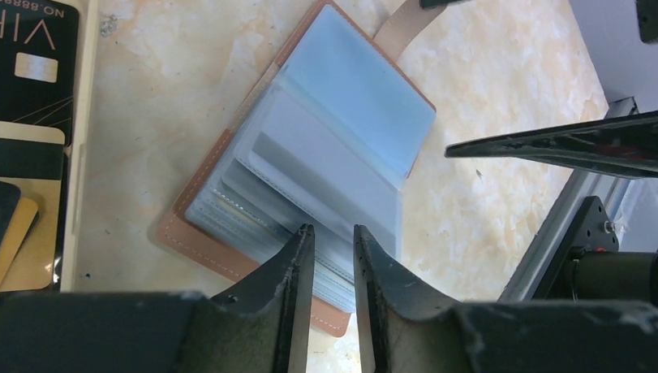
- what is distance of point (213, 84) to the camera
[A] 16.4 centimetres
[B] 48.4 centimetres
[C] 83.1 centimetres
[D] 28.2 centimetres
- [A]
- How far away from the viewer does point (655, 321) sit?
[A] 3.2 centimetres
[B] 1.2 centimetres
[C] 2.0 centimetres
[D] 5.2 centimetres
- [A]
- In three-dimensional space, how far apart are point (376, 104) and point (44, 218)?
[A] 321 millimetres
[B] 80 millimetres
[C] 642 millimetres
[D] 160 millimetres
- [D]
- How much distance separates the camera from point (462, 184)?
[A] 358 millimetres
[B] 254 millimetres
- [B]
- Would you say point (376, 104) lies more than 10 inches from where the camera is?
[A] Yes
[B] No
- [B]
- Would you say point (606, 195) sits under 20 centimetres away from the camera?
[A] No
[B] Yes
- [A]
